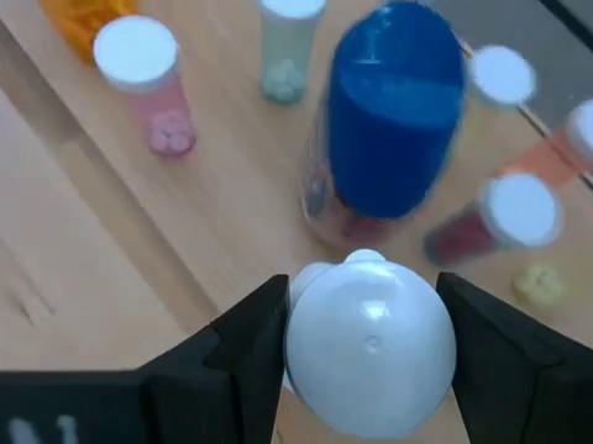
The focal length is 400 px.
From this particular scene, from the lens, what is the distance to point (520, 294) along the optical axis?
190 mm

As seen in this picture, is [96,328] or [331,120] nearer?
[331,120]

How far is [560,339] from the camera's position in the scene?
65 mm

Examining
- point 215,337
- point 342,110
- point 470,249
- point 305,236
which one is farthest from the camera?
point 305,236

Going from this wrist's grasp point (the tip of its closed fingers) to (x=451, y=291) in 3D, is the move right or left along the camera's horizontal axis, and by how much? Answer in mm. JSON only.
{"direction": "right", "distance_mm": 18}

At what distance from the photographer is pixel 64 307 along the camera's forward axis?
212mm

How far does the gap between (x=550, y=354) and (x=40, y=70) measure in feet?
0.77

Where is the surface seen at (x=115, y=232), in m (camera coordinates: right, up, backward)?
(-0.099, -0.006, -0.226)

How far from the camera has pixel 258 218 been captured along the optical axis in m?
0.19

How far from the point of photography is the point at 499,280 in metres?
0.19

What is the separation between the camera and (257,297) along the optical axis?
0.295 ft

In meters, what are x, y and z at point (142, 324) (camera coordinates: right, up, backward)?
(-0.080, -0.054, -0.213)

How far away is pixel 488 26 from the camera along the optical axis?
54.07 inches

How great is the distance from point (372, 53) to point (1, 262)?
21.5cm

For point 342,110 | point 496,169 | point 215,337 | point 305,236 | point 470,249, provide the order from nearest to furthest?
point 215,337 → point 342,110 → point 470,249 → point 305,236 → point 496,169

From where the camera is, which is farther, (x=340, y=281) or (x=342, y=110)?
(x=342, y=110)

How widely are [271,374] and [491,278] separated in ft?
0.48

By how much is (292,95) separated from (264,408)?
157 mm

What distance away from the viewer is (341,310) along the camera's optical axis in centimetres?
8.5

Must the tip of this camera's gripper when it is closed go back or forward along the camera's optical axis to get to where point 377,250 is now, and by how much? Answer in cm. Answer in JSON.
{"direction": "forward", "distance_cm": 8.1}

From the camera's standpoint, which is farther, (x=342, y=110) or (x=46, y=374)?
(x=342, y=110)

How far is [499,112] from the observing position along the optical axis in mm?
155

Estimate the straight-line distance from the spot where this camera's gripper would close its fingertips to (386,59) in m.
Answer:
0.07

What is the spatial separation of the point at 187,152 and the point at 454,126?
0.414 feet

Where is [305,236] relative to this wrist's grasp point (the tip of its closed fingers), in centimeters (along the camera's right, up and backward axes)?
(-1.3, 1.2, -7.9)

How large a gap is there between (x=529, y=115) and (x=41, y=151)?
28.0 centimetres

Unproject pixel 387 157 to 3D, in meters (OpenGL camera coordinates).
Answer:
(0.027, 0.019, -0.117)
